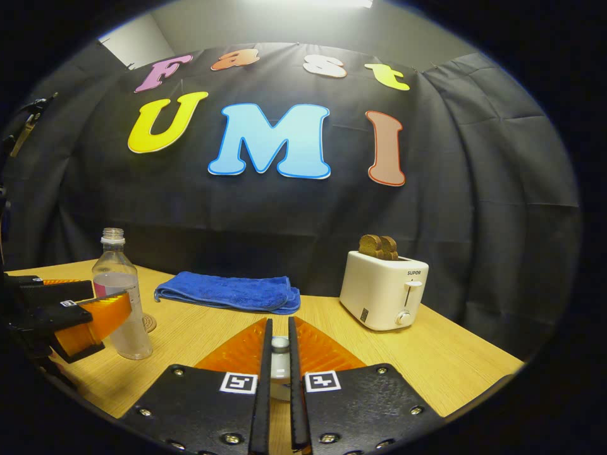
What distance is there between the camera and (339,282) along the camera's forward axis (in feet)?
1.911

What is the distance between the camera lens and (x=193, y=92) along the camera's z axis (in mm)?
515

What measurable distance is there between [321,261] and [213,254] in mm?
317

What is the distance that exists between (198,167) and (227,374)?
1.995 ft

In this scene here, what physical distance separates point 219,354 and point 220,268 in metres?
0.515

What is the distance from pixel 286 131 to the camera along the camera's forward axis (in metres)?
0.553

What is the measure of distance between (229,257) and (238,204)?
0.176 meters

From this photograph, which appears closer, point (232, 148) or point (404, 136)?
point (232, 148)

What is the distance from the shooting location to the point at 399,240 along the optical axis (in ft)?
1.975

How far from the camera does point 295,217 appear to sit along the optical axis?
0.558 meters

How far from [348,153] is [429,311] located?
0.580 meters

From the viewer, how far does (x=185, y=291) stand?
396 mm

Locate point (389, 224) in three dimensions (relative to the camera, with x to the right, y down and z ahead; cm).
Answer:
(27.0, -1.1, 59.7)

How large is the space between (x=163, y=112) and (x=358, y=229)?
830 mm

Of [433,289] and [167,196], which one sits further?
[433,289]

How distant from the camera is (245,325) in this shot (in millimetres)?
345

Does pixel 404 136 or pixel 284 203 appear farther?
pixel 404 136

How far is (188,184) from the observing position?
1.709 ft

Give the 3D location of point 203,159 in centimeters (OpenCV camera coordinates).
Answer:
(-29.2, -23.6, 52.3)

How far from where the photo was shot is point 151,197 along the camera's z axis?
0.506 metres

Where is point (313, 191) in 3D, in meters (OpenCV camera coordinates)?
(0.029, -0.116, 0.562)
